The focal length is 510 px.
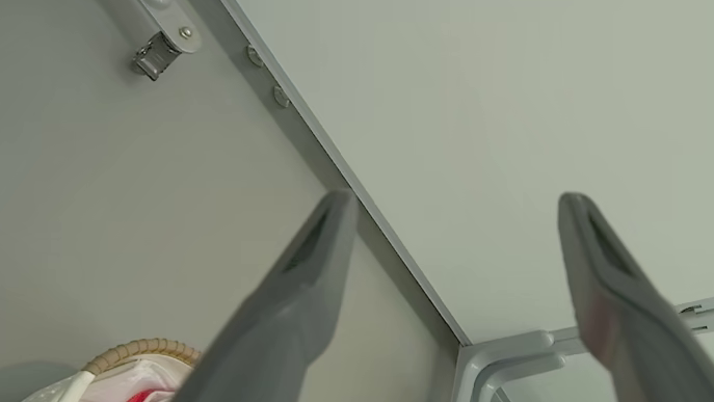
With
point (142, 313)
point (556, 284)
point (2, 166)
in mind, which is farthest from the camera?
point (556, 284)

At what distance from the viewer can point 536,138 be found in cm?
68.2

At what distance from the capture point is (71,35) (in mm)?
597

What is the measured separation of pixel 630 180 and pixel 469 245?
0.277 meters

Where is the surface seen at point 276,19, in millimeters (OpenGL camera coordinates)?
(-104, 245, -699)

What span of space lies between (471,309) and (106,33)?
70.0cm

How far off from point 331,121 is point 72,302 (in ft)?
1.308

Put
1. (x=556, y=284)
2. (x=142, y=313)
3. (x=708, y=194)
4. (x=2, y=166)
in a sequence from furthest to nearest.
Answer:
(x=556, y=284), (x=708, y=194), (x=142, y=313), (x=2, y=166)

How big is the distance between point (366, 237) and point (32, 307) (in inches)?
20.96

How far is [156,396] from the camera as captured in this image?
43.8 cm

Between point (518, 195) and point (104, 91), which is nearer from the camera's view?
point (104, 91)

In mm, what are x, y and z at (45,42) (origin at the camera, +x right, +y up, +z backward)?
(-321, 167, -572)

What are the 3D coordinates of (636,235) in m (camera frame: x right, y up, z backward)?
(0.427, -0.054, -0.722)

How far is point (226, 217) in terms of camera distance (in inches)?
27.39

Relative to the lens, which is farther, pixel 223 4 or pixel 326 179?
pixel 326 179

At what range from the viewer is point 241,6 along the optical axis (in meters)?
0.705

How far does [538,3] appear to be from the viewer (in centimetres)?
57.5

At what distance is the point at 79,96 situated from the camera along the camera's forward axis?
58.4 centimetres

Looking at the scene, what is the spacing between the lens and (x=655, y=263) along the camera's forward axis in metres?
0.742

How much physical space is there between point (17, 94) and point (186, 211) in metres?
0.205

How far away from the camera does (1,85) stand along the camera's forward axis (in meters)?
0.525

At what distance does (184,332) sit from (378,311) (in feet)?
1.250

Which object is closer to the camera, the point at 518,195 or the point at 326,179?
the point at 518,195
